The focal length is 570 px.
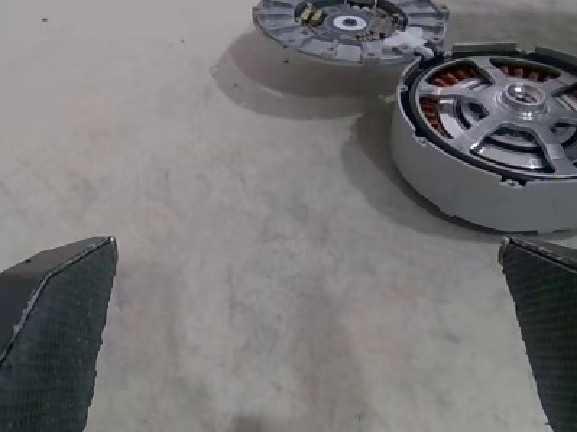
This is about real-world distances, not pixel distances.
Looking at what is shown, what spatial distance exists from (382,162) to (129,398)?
13.4 centimetres

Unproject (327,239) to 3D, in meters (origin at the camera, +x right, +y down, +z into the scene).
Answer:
(0.014, 0.008, 0.205)

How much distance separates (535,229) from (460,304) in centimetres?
4.4

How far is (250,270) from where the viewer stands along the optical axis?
0.195 metres

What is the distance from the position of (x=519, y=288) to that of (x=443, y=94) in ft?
0.459

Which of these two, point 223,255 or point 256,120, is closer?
point 223,255

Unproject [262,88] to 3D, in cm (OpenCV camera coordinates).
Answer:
(-1.2, -6.1, 26.8)

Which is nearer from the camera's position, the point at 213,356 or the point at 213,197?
the point at 213,356

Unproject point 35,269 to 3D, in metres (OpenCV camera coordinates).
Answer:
(-0.035, 0.008, 0.078)

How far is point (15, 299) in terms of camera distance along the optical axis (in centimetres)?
7.0

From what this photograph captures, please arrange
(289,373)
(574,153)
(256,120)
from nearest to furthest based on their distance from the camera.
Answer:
(289,373) → (574,153) → (256,120)

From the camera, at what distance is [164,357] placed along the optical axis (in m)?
0.171

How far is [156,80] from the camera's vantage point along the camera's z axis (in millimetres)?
273

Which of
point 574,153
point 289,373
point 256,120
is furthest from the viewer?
point 256,120

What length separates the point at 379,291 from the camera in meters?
0.190

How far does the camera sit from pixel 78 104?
0.848 ft

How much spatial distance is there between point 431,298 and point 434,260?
16 millimetres

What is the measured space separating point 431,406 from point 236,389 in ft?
0.183

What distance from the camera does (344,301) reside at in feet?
0.613

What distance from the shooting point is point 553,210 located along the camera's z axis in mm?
199

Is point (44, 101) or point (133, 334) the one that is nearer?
point (133, 334)

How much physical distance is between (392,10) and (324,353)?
0.181m

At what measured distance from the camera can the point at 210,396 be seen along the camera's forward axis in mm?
164
